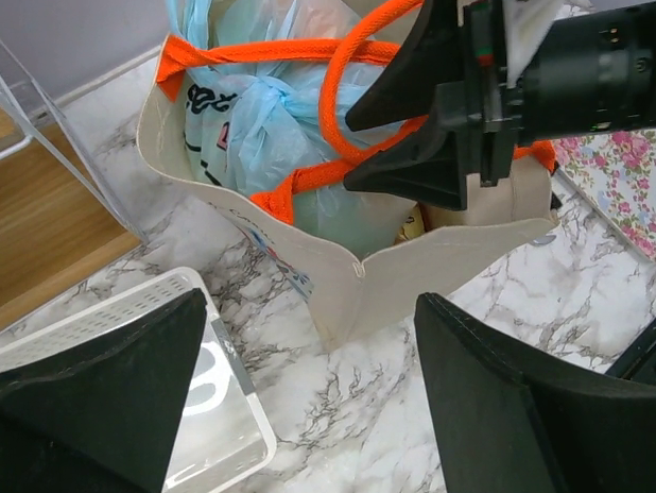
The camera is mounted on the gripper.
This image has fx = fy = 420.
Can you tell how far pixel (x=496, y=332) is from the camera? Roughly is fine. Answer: ~10 centimeters
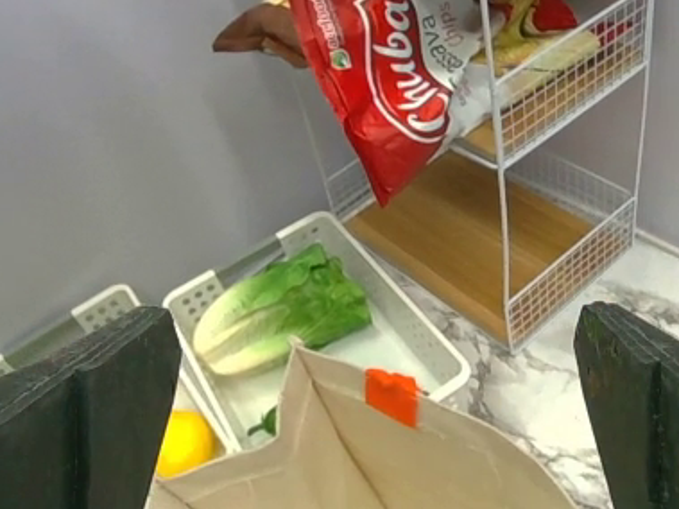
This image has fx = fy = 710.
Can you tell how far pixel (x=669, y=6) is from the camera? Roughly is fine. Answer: ~56 centimeters
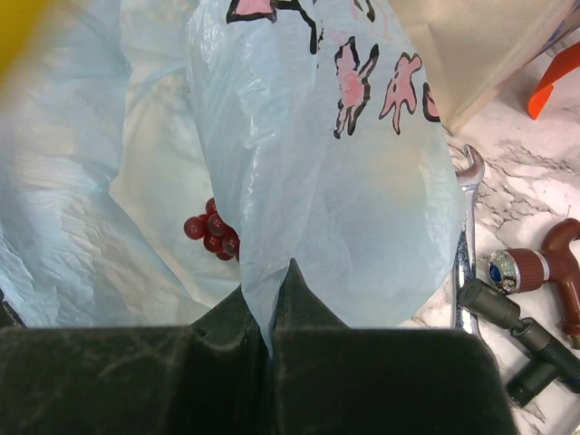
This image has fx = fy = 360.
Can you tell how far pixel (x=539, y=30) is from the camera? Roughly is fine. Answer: ~22 centimeters
